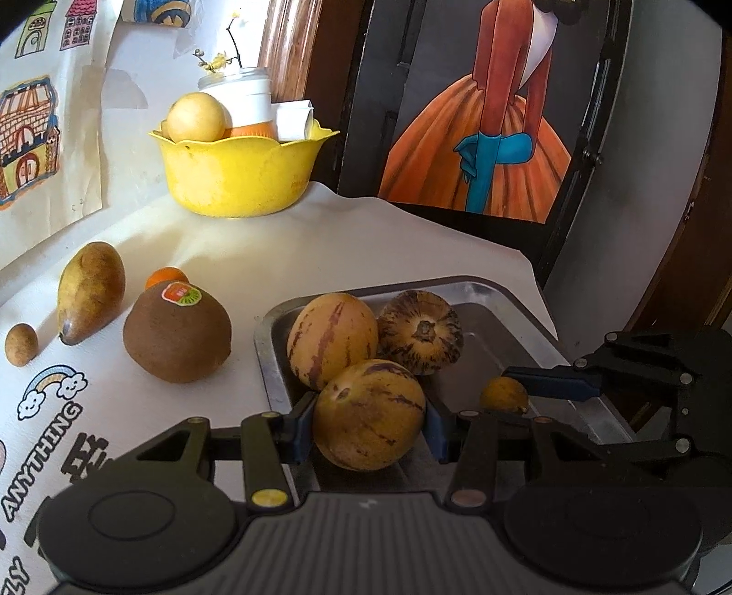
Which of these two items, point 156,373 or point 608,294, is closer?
point 156,373

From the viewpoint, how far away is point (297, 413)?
0.399ft

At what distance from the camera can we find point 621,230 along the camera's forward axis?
92.0 cm

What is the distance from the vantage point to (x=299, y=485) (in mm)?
132

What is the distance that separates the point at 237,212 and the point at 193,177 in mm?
62

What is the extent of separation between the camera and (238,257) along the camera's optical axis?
0.28 metres

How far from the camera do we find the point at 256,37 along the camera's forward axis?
326 millimetres

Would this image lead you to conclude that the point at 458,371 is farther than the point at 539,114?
No

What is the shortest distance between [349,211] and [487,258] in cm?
17.9

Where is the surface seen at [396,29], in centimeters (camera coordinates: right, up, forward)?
(5.4, 56.1, 48.1)

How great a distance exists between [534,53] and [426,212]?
52.6 centimetres

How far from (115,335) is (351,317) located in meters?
0.16

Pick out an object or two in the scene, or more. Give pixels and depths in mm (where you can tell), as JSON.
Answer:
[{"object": "striped yellow melon", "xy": [369, 414], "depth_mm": 123}, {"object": "metal tray", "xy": [498, 330], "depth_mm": 252}, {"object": "mango", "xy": [90, 291], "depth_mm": 159}, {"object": "large kiwi", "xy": [177, 332], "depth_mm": 149}, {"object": "small brown fruit", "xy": [20, 344]}, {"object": "yellow bowl", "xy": [237, 170], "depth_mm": 276}]

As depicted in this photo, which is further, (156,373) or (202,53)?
(202,53)

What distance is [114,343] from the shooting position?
0.18m

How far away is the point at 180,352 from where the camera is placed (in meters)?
0.15

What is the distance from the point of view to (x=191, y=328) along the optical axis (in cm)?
15.3

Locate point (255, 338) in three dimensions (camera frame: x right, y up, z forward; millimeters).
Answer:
(-70, -13, 200)
